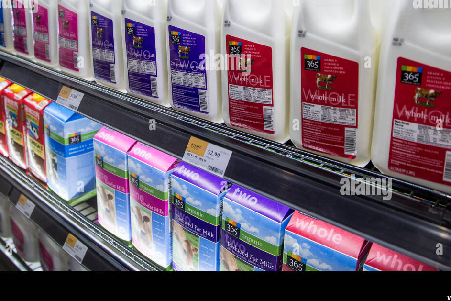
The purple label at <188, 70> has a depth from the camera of 24.8 inches.
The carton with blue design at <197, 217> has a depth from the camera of 26.4 inches.
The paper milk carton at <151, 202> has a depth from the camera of 29.0 inches.
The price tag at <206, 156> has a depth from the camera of 22.8 inches.
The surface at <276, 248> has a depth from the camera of 23.1 inches.
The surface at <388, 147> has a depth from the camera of 18.9 inches.
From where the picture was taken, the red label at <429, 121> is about 17.9 inches away.
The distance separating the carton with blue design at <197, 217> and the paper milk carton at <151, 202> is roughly 4.0 inches.
